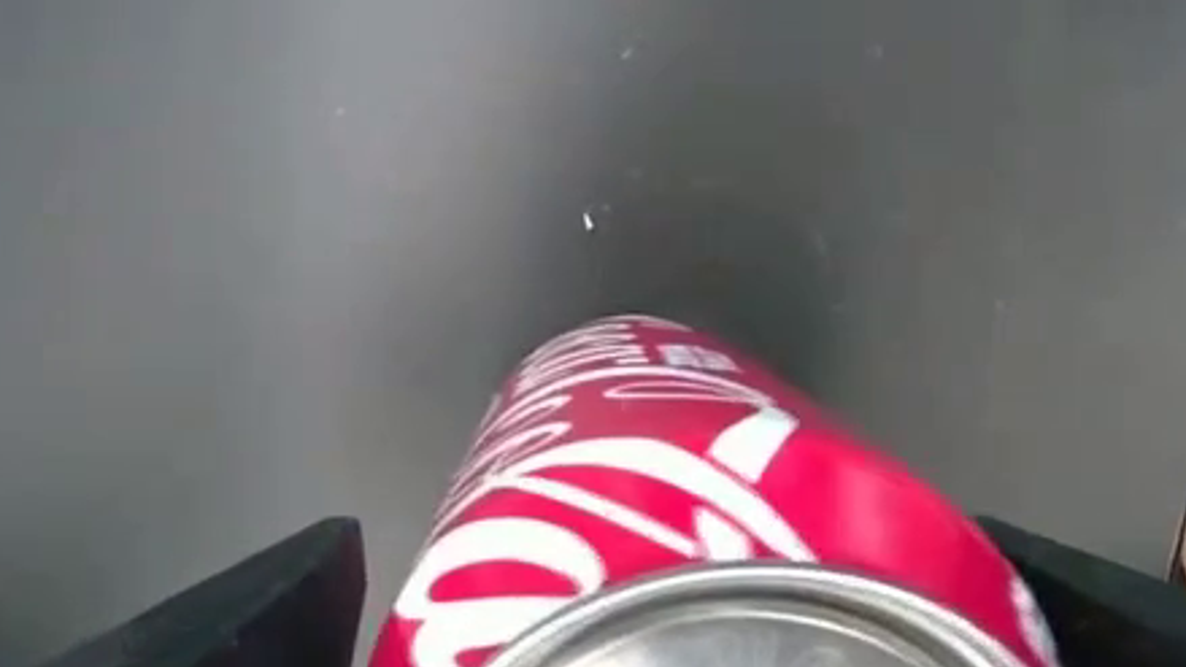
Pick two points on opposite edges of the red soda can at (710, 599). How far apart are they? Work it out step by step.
Physical span ~ 5.2 cm
Edge pixels: (398, 599), (1030, 599)
Apparent span = 1030 - 398 = 632 px
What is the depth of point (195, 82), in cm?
16.8
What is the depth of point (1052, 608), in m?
0.08
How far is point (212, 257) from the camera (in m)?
0.17
